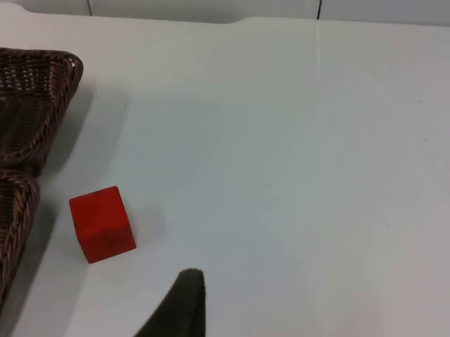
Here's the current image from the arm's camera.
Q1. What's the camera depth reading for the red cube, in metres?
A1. 0.399 m.

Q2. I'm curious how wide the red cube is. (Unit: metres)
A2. 0.048 m.

